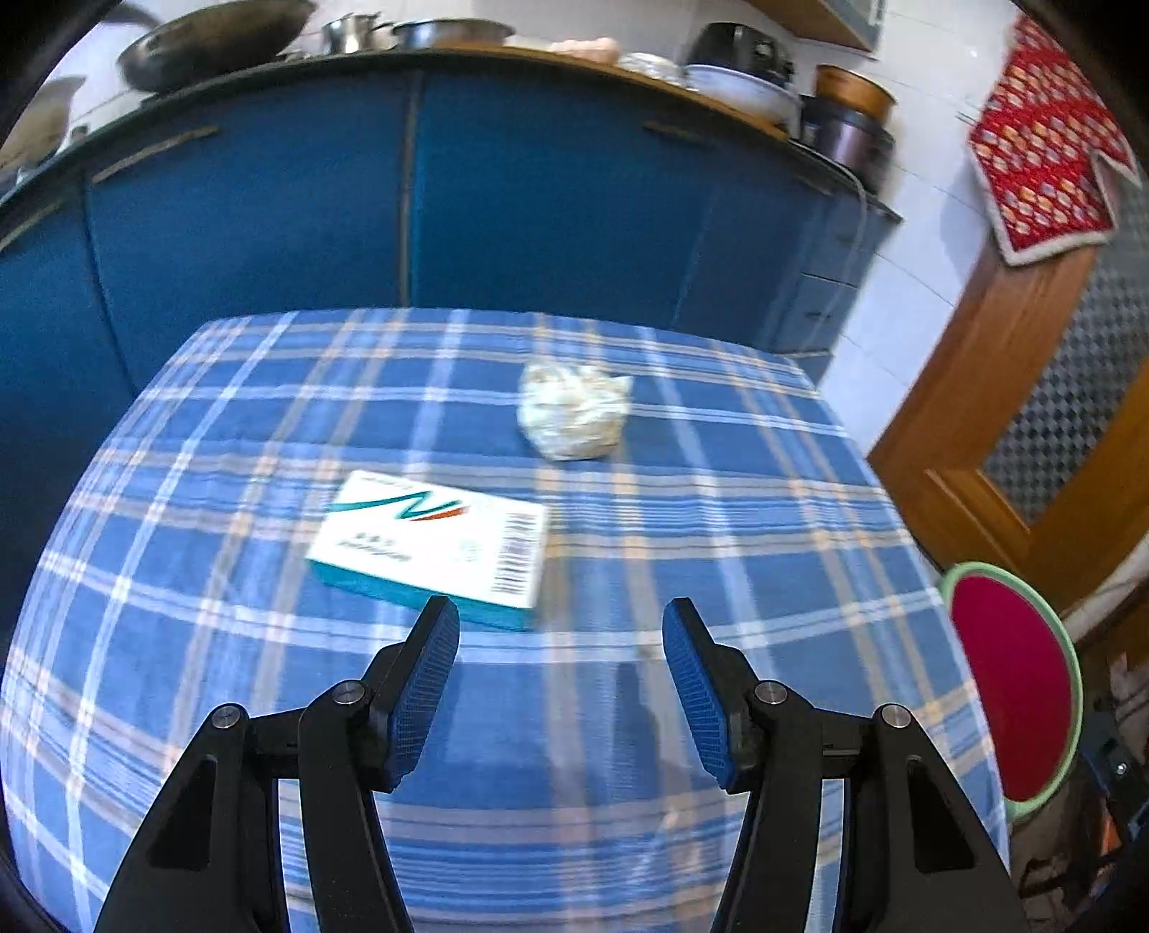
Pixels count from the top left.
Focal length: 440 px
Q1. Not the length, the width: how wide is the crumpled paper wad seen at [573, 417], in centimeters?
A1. 5.3cm

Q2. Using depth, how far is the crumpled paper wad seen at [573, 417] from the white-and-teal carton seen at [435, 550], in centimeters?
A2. 8.6cm

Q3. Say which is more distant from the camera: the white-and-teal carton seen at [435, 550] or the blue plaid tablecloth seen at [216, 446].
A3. the blue plaid tablecloth

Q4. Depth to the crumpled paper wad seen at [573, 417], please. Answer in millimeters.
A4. 200mm

